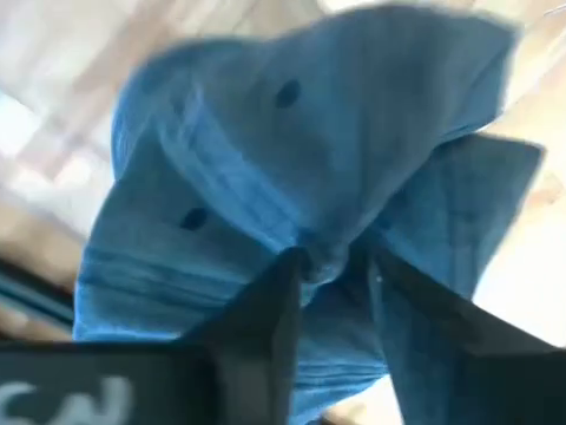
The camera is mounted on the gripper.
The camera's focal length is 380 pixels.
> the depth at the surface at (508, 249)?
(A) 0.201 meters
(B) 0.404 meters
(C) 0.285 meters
B
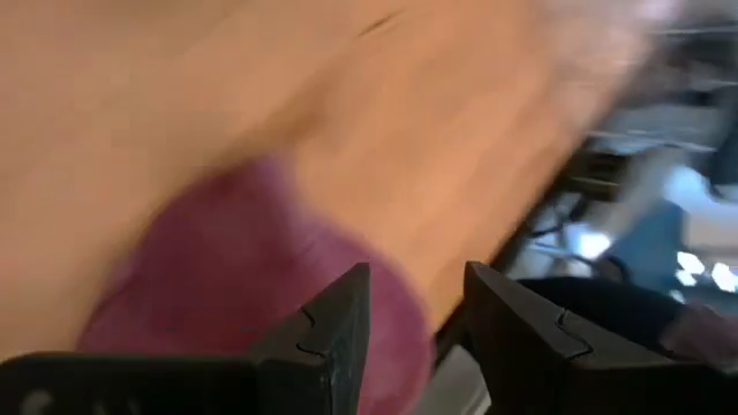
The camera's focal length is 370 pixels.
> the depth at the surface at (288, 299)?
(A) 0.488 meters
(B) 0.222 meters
B
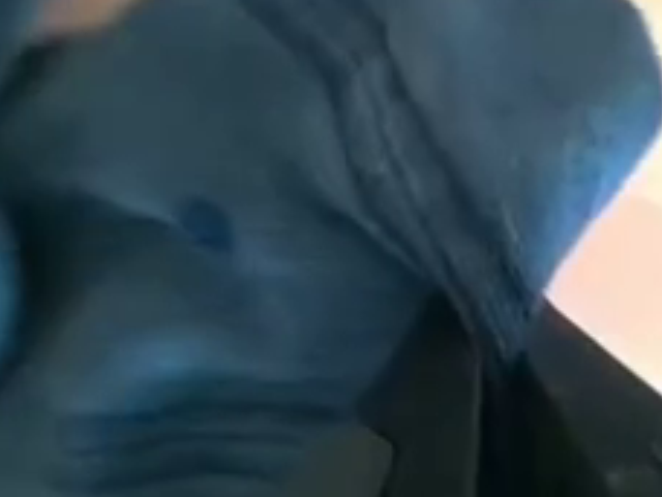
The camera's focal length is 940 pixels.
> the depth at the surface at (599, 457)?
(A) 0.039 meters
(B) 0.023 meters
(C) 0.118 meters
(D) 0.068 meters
D
